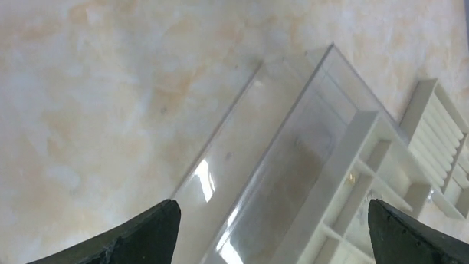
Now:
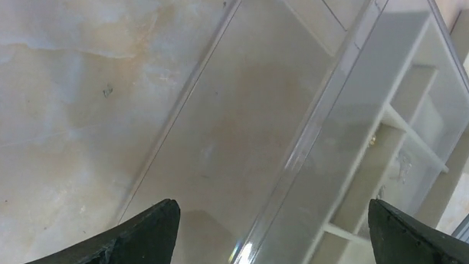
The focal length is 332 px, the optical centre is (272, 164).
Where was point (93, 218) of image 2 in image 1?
[144, 188]
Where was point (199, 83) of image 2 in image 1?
[218, 112]
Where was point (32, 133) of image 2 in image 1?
[120, 128]
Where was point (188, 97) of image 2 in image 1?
[210, 119]
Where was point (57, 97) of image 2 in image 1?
[136, 110]
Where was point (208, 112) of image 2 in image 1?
[222, 131]
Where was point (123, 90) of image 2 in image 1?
[172, 110]
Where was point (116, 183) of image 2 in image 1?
[161, 168]
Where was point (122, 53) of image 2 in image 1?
[174, 89]
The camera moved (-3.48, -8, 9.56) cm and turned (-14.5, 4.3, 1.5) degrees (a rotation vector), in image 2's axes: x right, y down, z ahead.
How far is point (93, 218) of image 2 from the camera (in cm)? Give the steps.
Match in image 1: (144, 188)
Lens distortion: small
Without the rotation = (144, 188) rotated by (14.5, -4.3, -1.5) degrees = (112, 107)
Parallax in y = 107 - 218 = -111 px
Pixels from centre = 107 - 164 = -57 px
Depth = (focal length × move down - pixels from centre × move ahead) / parallax = (332 × (-8) - (-57) × 9.56) / (-111) = (-2656 - (-544.92)) / (-111) = -2111.08 / (-111) = 19.0 cm
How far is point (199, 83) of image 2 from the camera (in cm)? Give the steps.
Match in image 1: (218, 112)
Lens distortion: small
Without the rotation = (218, 112) rotated by (14.5, -4.3, -1.5) degrees = (184, 21)
Parallax in y = 21 - 83 = -62 px
Pixels from centre = 21 - 164 = -143 px
Depth = (focal length × move down - pixels from centre × move ahead) / parallax = (332 × (-8) - (-143) × 9.56) / (-62) = (-2656 - (-1367.08)) / (-62) = -1288.92 / (-62) = 20.8 cm
